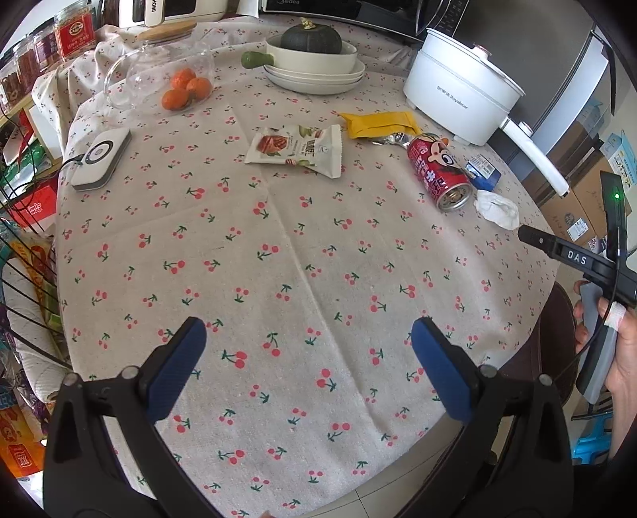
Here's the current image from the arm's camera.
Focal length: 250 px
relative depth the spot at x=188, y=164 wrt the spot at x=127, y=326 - 8.2 cm
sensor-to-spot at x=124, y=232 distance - 17.8 cm
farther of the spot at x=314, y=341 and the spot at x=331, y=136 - the spot at x=331, y=136
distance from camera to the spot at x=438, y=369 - 7.6 cm
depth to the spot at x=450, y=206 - 24.5 cm
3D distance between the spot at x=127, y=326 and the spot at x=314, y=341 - 14.7 cm
